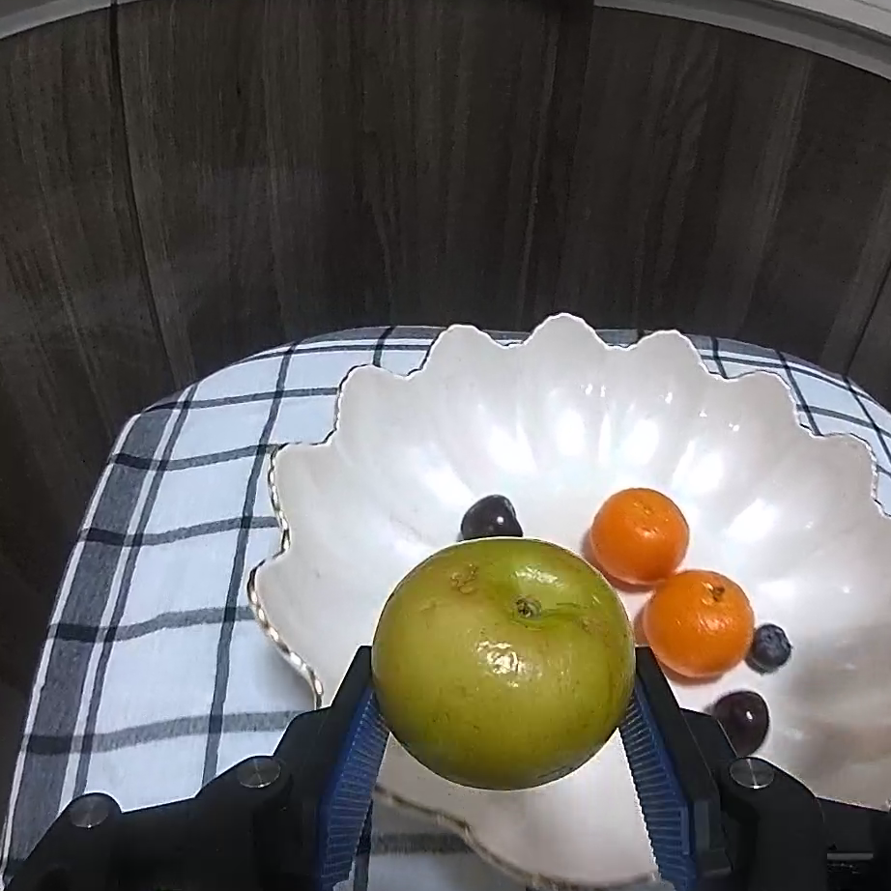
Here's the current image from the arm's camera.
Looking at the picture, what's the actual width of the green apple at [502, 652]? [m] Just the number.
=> 0.044
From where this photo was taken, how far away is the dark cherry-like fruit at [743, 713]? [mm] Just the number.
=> 203
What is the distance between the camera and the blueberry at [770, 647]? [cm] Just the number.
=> 23.7
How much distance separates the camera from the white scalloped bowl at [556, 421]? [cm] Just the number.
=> 31.5
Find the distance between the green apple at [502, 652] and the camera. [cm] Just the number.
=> 8.8
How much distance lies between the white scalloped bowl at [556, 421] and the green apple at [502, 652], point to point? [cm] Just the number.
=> 23.9
